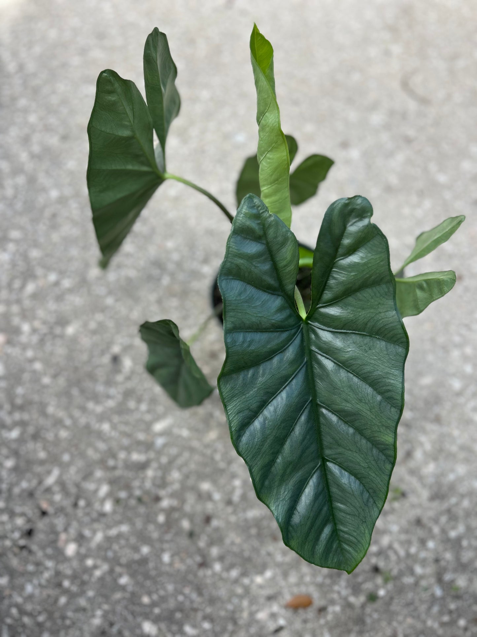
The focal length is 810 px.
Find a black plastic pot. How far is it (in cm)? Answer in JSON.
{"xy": [299, 283], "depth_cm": 76.0}
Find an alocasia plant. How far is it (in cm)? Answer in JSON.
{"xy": [274, 331], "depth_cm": 59.6}
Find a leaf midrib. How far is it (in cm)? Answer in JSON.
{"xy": [318, 428], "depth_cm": 60.2}
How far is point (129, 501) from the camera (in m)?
0.91
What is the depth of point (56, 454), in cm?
92.6
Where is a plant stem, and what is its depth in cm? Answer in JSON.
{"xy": [200, 190], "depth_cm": 75.9}
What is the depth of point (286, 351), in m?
0.60
